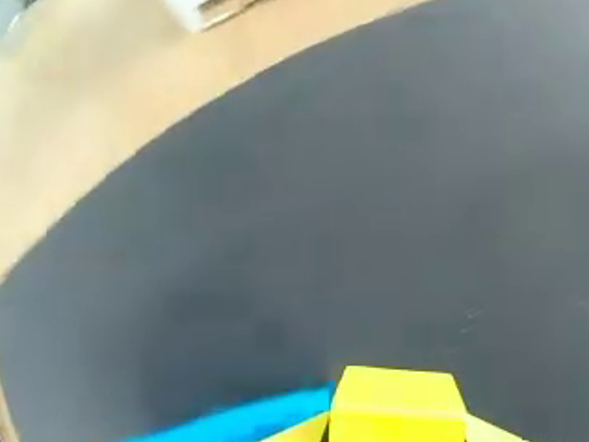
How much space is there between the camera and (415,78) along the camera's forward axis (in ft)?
0.832

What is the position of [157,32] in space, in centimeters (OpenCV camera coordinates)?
(-60.3, -77.2, 141.5)

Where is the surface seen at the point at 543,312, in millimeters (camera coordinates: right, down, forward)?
(146, 53, 194)

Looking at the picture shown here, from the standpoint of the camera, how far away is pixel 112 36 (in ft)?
4.974

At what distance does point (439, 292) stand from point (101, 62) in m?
1.772

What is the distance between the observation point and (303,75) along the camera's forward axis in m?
0.280

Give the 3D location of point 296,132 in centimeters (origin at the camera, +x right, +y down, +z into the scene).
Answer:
(0.0, -6.1, 26.9)

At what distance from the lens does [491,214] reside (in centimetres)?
21.7

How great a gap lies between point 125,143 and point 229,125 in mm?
1189

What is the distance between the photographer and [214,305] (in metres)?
0.259

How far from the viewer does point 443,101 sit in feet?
0.799

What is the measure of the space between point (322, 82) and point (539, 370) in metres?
0.244

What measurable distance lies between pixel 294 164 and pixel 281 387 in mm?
146

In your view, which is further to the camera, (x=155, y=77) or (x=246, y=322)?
(x=155, y=77)

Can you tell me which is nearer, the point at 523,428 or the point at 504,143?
the point at 523,428

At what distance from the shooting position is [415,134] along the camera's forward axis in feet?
0.799

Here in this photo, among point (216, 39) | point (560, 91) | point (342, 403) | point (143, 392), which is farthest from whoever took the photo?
point (216, 39)

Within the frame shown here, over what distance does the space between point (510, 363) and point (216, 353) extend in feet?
0.621

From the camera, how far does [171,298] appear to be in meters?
0.271

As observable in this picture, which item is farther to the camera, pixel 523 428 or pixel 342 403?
pixel 523 428

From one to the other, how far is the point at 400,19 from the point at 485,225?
0.573 ft

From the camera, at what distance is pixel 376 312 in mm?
225

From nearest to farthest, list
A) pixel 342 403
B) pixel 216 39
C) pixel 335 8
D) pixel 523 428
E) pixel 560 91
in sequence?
1. pixel 342 403
2. pixel 523 428
3. pixel 560 91
4. pixel 335 8
5. pixel 216 39
